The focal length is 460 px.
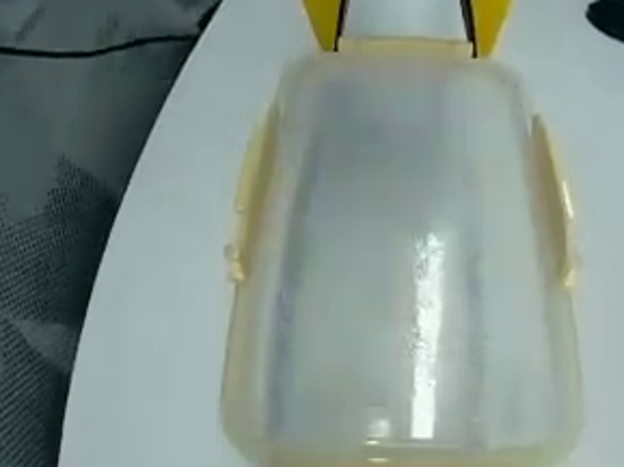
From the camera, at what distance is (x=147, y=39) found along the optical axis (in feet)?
1.187

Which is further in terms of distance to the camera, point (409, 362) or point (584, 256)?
point (584, 256)

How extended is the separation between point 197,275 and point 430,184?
14.7 cm

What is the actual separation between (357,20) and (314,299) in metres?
0.295

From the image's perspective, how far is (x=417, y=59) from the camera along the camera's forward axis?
7.77 inches

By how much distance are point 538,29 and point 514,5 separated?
4.4 cm

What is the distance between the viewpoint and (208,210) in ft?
0.959

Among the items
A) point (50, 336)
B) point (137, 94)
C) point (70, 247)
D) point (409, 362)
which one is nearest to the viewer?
point (409, 362)

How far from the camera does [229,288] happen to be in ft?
0.866

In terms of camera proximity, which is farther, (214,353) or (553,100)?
(553,100)

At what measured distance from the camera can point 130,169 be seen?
1.146 feet

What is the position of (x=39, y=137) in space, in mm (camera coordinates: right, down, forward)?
(-199, -70, 282)

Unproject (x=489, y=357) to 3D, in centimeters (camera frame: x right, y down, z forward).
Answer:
(7.3, 5.2, 17.5)

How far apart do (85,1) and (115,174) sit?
14.5cm

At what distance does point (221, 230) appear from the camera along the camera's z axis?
28.4 cm

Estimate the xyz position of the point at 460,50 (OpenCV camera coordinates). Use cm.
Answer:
(6.6, -8.6, 19.1)

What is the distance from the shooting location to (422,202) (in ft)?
0.698

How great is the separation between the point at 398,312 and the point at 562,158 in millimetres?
200

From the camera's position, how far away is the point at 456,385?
0.170 m

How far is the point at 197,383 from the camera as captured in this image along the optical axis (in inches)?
9.35

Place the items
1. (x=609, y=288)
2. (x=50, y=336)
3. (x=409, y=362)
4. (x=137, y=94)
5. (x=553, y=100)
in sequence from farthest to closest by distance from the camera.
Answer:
(x=137, y=94), (x=553, y=100), (x=50, y=336), (x=609, y=288), (x=409, y=362)

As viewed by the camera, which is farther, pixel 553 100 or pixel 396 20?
pixel 396 20

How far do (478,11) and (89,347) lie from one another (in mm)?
280
